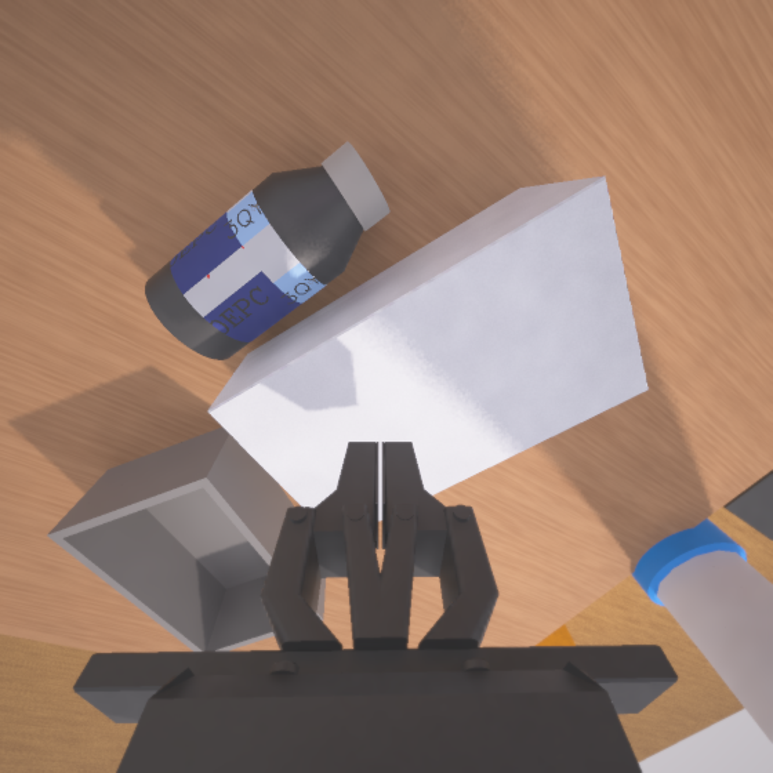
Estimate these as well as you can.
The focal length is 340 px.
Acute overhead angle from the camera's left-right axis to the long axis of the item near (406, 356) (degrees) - 29 deg
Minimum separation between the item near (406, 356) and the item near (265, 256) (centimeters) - 0.7 centimeters
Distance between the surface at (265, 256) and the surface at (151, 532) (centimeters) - 20.6 centimeters
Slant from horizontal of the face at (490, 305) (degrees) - 0 deg
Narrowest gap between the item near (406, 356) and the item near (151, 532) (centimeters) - 3.5 centimeters
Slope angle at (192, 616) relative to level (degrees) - 90 deg
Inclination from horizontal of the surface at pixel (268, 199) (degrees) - 42 deg
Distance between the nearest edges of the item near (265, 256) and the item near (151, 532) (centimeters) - 5.4 centimeters
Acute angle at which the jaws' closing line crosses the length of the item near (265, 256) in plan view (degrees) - 35 deg
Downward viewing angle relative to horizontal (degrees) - 62 deg
